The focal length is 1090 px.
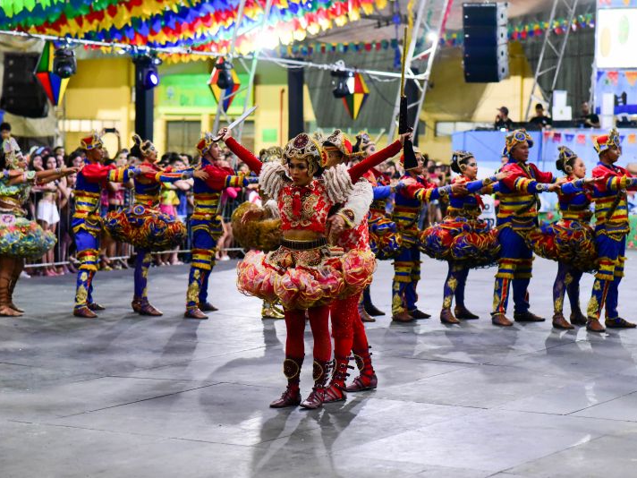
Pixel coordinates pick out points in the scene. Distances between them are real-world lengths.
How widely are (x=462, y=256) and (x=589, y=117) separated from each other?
1282cm

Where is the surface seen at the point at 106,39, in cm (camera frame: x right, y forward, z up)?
(-381, 1961, 359)

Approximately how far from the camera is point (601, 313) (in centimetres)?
1153

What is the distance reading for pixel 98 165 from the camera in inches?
432

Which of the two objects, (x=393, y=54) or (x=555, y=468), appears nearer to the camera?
(x=555, y=468)

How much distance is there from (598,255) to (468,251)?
1.21 metres

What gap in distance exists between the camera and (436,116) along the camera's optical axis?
30.0m

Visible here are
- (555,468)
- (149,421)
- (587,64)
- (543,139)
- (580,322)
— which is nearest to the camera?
(555,468)

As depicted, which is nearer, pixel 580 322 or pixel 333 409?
pixel 333 409

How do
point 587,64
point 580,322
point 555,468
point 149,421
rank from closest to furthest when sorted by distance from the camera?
point 555,468, point 149,421, point 580,322, point 587,64

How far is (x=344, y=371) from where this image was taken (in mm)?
7044

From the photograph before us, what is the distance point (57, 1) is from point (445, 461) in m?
14.2

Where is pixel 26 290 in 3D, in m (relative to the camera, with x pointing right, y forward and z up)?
(-3.55, 13.23, -0.63)

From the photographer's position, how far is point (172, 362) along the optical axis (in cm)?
847

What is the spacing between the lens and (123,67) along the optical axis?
32.5m

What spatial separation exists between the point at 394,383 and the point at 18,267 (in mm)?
5041

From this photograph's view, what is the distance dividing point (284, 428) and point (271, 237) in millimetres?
1469

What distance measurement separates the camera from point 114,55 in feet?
104

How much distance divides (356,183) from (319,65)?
12.4 meters

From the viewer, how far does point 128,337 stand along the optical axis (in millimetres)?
9711

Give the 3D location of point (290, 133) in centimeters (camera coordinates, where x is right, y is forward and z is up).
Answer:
(-72, 2775, 268)

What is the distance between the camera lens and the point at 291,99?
92.3 feet

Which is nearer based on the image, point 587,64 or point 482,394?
point 482,394
